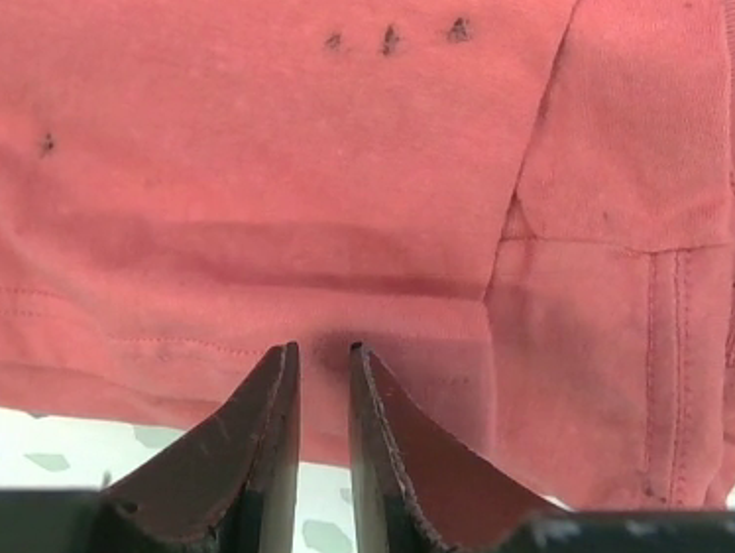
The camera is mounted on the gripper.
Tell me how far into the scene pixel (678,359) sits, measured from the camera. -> 0.171 m
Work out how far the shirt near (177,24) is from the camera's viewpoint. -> 0.180 m
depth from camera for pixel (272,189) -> 0.189 m
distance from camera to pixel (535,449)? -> 0.185 m
